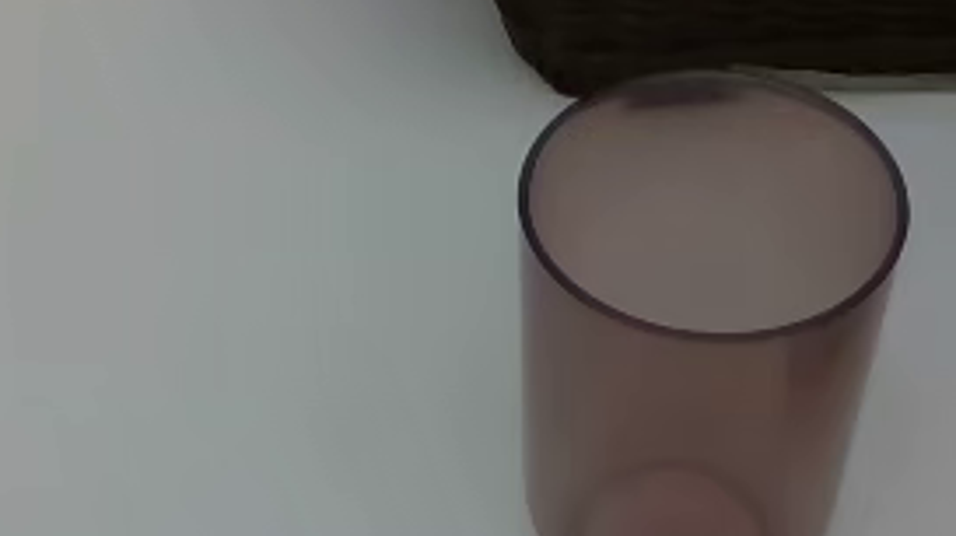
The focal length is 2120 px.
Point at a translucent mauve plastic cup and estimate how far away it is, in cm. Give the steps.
Position in the image: (716, 341)
Edges: (523, 350), (873, 350)
Size in the image = 873 - 523 = 350 px
Physical size ≈ 6.5 cm
Distance = focal length · physical size / size in the image = 2120 · 6.5 / 350 = 39.4 cm
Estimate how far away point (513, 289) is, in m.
0.514
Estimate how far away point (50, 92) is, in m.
0.558
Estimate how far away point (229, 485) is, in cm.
47.6
